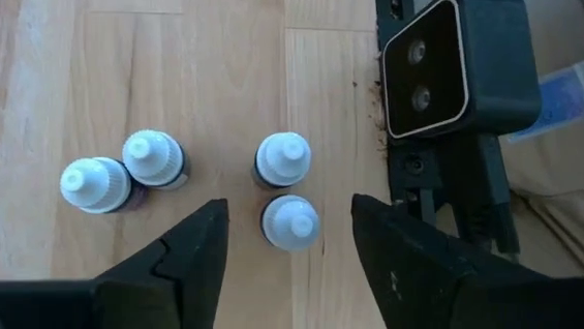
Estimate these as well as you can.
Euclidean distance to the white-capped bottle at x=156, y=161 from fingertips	1.7 inches
